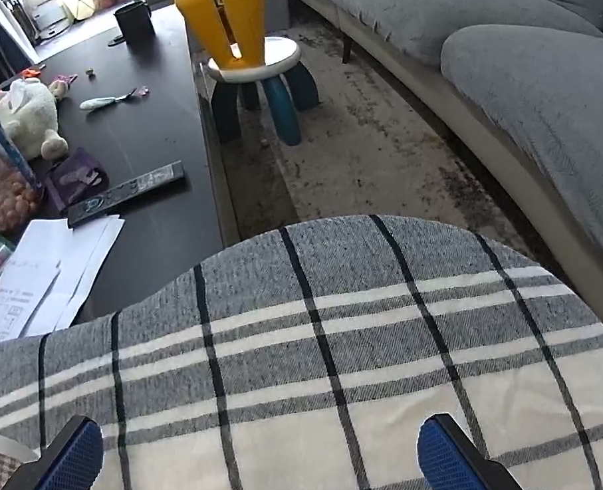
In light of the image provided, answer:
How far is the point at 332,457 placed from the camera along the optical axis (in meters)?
0.185

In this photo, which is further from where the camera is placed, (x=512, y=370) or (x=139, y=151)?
(x=139, y=151)

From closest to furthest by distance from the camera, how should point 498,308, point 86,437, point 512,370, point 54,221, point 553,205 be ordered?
1. point 86,437
2. point 512,370
3. point 498,308
4. point 54,221
5. point 553,205

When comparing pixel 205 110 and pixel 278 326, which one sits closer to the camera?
pixel 278 326

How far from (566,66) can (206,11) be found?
2.663 feet

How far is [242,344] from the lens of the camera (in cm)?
23.1

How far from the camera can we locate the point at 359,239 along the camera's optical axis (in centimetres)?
26.9

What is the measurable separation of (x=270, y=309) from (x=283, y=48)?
103.7 cm

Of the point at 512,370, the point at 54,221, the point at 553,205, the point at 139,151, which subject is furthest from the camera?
the point at 553,205

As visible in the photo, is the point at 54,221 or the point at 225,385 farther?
the point at 54,221

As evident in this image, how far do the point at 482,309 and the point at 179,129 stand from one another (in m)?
0.495

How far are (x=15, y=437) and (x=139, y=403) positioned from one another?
10.2 centimetres

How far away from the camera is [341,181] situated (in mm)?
1063

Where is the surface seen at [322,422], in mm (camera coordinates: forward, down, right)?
(197, 90, 12)

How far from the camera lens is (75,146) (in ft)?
1.988

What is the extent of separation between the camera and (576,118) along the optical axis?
1.657 ft

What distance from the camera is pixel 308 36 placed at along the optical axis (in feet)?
5.805

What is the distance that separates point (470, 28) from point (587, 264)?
0.527 m

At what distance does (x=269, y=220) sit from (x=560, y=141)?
68.4 centimetres

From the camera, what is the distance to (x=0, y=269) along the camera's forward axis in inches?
16.76

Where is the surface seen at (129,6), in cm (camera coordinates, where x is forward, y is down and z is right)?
(92.1, -67.9, -44.1)

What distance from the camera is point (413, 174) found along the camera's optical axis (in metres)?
1.051

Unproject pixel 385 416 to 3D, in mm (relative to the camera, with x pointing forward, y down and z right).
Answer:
(195, 86, 45)
